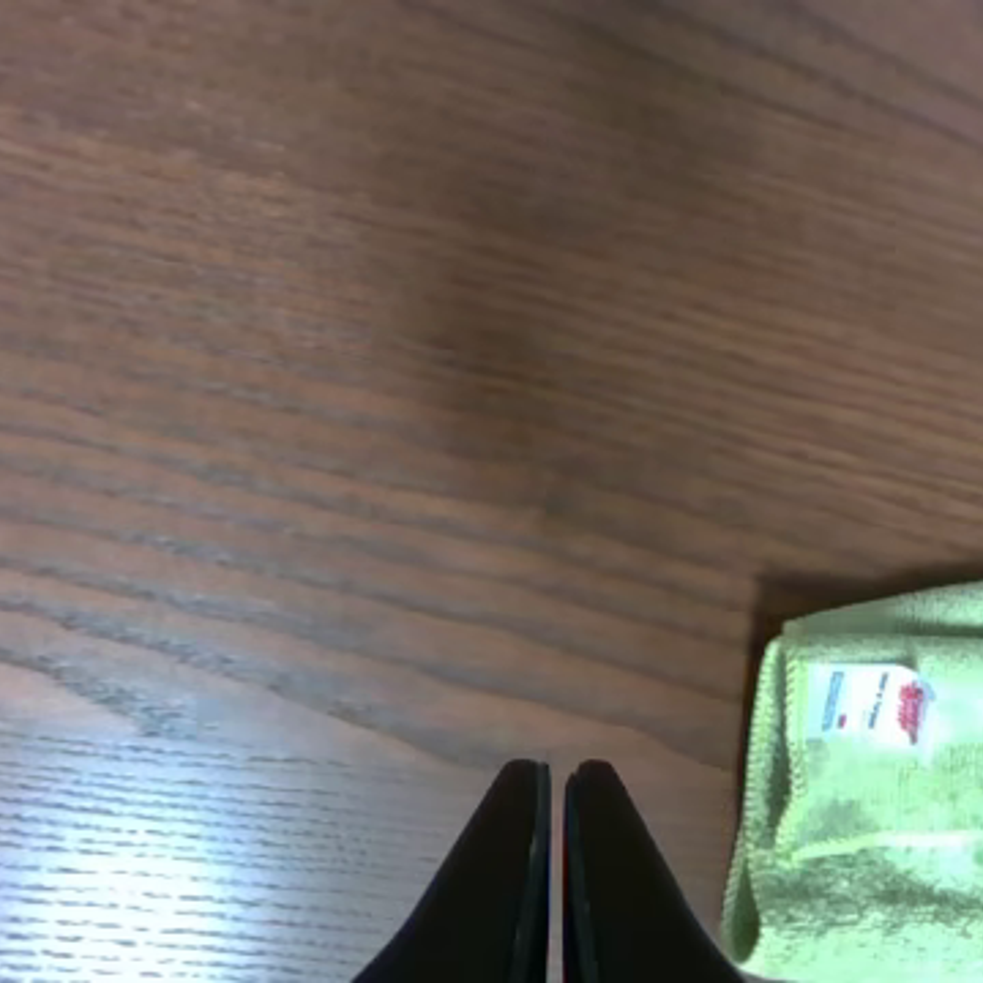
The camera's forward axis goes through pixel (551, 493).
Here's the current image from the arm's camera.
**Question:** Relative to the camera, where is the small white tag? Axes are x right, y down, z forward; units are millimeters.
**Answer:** (83, 55, 236)

